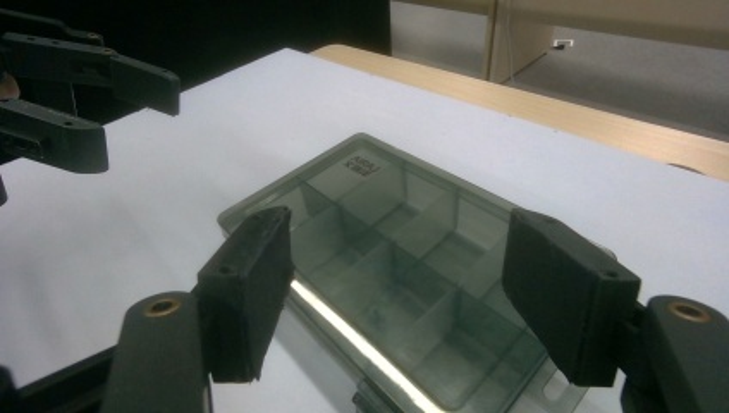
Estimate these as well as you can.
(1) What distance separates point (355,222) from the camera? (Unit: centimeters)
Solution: 24.2 cm
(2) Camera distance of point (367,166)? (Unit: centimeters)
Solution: 28.4 cm
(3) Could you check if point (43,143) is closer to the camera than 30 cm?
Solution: Yes
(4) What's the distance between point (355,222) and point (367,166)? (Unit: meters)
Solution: 0.060 m
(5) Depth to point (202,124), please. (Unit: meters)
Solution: 0.438 m
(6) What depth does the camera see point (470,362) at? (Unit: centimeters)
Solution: 19.9 cm
